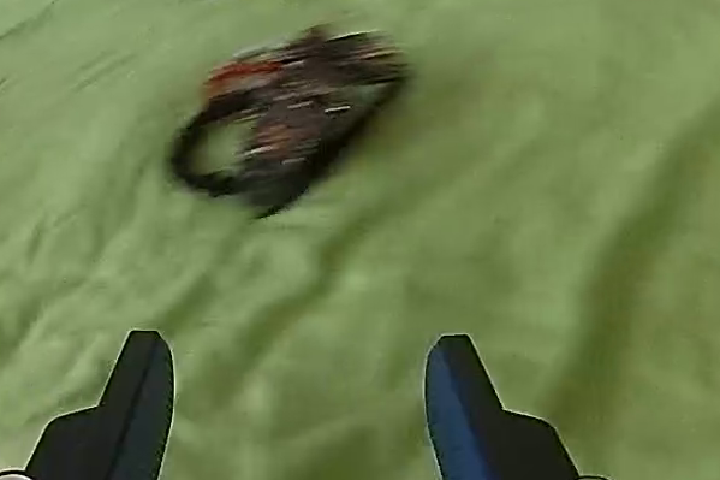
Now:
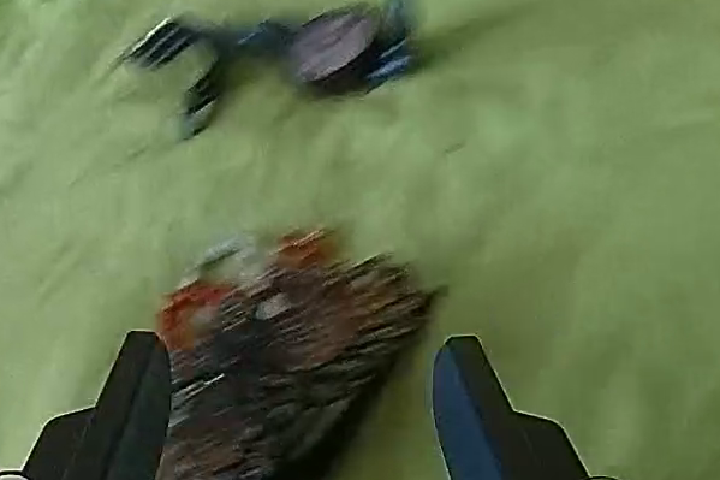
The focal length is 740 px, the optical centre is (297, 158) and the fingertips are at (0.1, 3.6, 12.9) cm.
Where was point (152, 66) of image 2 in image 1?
out of view
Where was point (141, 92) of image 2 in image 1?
out of view
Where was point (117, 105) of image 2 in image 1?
out of view
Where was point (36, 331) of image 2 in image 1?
[75, 105]
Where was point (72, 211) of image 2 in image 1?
[107, 35]
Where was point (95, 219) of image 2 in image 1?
[133, 39]
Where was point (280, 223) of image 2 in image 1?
[299, 37]
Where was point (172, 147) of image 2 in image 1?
out of view
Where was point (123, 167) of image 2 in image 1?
[159, 9]
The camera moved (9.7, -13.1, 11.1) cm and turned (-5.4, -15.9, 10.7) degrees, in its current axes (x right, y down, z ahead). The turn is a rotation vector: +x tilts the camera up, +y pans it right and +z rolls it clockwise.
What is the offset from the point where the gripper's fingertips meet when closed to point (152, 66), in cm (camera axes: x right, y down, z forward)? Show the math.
Match in image 1: out of view, so can't triangulate
Depth by eye ≈ 36.3 cm
Right of the camera ≈ -7.3 cm
Down from the camera ≈ -4.6 cm
Offset = (right, down, depth) - fingertips = (-7.3, -4.6, 36.3) - (0.1, 3.6, 12.9) = (-7.4, -8.2, 23.4) cm
Is that point where the fingertips would close? no
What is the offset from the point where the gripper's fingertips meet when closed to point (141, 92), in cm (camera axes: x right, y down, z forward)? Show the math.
Match in image 1: out of view, so can't triangulate
Depth by eye ≈ 36.2 cm
Right of the camera ≈ -7.8 cm
Down from the camera ≈ -3.3 cm
Offset = (right, down, depth) - fingertips = (-7.8, -3.3, 36.2) - (0.1, 3.6, 12.9) = (-7.9, -6.9, 23.3) cm
Is that point where the fingertips would close? no
